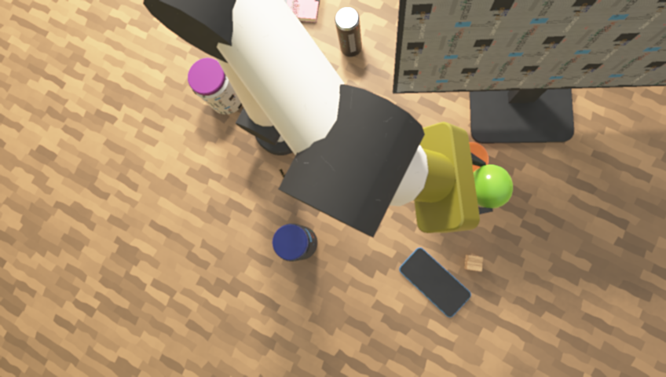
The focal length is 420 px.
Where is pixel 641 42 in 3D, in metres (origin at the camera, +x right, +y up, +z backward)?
(0.472, 0.223, -0.641)

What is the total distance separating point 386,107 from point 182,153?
31.90 inches

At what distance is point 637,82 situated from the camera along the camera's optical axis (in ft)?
2.604

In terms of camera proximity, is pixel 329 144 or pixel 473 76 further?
pixel 473 76

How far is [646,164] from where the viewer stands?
0.900m

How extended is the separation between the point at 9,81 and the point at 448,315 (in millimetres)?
1252

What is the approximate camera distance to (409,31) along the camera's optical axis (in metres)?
0.616

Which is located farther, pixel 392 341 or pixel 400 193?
pixel 392 341

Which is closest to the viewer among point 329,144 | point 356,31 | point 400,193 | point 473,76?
point 329,144

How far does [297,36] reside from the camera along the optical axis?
33.8 centimetres

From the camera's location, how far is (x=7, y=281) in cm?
102.9

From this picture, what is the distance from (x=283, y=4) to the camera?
13.70 inches

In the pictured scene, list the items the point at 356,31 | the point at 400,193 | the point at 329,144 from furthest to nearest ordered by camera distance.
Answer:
the point at 356,31 > the point at 400,193 > the point at 329,144

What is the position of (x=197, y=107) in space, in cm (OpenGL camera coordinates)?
(-33.5, 20.1, -103.7)

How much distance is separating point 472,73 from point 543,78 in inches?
5.58

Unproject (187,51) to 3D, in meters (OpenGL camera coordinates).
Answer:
(-0.369, 0.347, -1.061)

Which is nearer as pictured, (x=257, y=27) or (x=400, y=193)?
(x=257, y=27)

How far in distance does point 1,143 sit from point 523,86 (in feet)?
4.141

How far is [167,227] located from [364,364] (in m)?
0.554

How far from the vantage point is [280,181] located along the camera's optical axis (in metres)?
0.987

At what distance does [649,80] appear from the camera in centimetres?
78.2

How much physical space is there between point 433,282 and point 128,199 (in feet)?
2.453

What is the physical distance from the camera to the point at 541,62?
0.712 m
